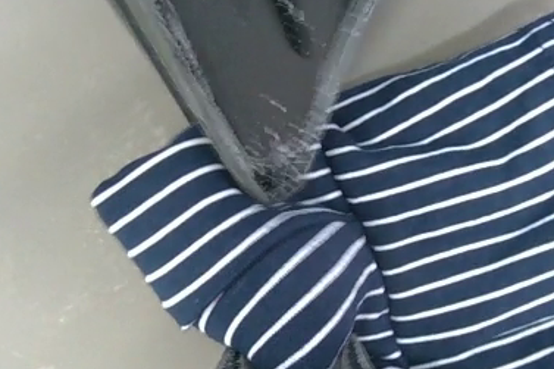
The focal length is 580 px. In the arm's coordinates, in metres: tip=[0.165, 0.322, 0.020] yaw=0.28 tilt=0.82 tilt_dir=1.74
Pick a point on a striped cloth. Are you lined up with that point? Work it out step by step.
Striped cloth: at (490, 222)
Where the gripper would land, going straight down: (301, 346)
Error right in the picture ≈ 0.045 m
Error up in the picture ≈ 0.032 m
Picture right, in the arm's axes = (cos(yaw), sin(yaw)) = (cos(0.28), sin(0.28)) = (0.961, 0.276)
Picture up, in the arm's axes = (-sin(yaw), cos(yaw)) = (-0.276, 0.961)
Move = error right × picture right + error up × picture up = 0.045 × (0.961, 0.276) + 0.032 × (-0.276, 0.961) = (0.034, 0.043) m
Target = tip + move = (0.165, 0.322) + (0.034, 0.043) = (0.199, 0.365) m
Length of the move = √(0.034² + 0.043²) = 0.055 m
Lined up (within 0.02 m)? 0.055 ≥ 0.02, so no
